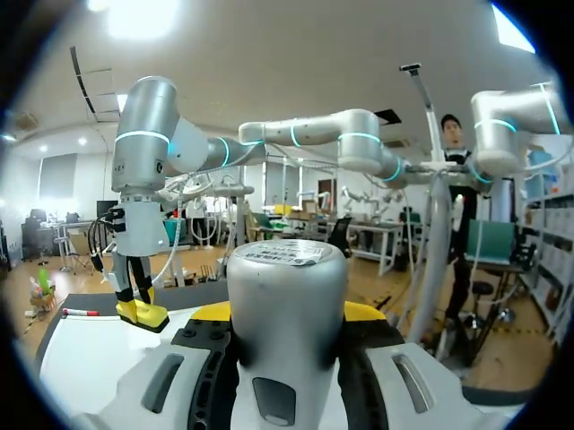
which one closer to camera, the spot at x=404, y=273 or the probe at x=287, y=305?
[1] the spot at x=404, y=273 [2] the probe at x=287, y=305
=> [2]
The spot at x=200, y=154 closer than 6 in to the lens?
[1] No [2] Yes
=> [1]
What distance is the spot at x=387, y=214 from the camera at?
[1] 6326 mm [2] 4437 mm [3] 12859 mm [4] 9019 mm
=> [2]
